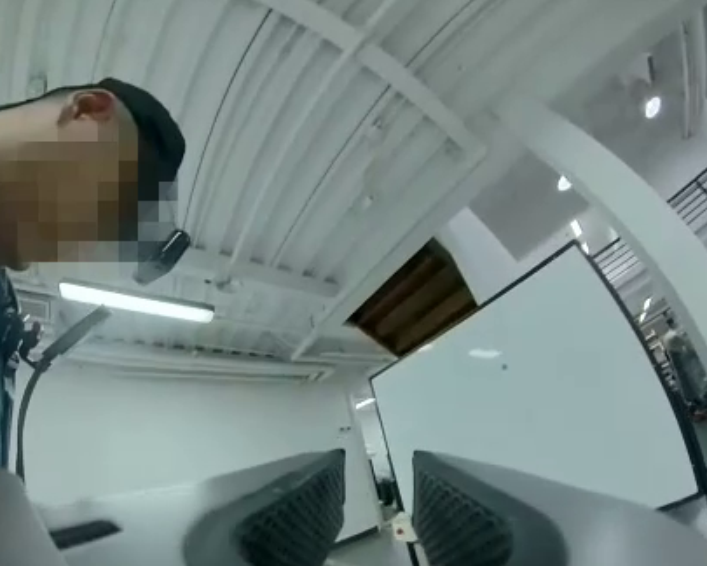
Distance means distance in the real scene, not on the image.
Distance (the spot at (264, 472), the spot at (419, 166))	190 cm.
depth separation the spot at (573, 299) to the spot at (419, 166)	104 cm.
measured distance the spot at (269, 397) to the spot at (336, 470)	341 cm.
which farther the spot at (391, 407) or the spot at (336, 470)	The spot at (391, 407).
measured depth of the spot at (264, 472)	7 cm.
depth to the spot at (269, 397)	304 cm.
distance camera to the spot at (440, 311)	234 cm.
